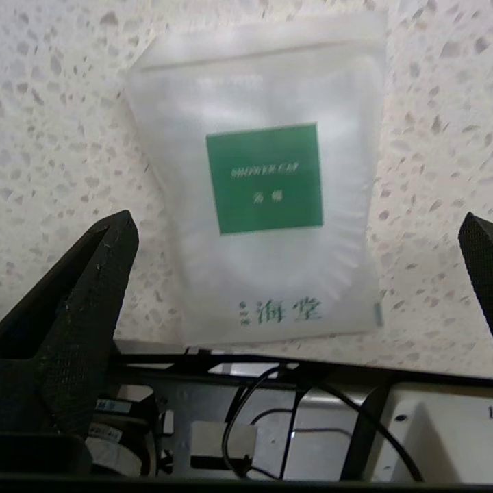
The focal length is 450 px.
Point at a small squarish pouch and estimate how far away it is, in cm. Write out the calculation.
Location: (263, 274)
Endpoints: (161, 191), (375, 170)
Apparent size = √((375 - 161)² + (191 - 170)²) = 215 px
True size ≈ 5.9 cm
Depth = focal length · true size / apparent size = 450 · 5.9 / 215 = 12.3 cm
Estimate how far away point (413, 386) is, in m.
0.38
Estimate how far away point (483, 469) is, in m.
0.32
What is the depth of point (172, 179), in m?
0.12
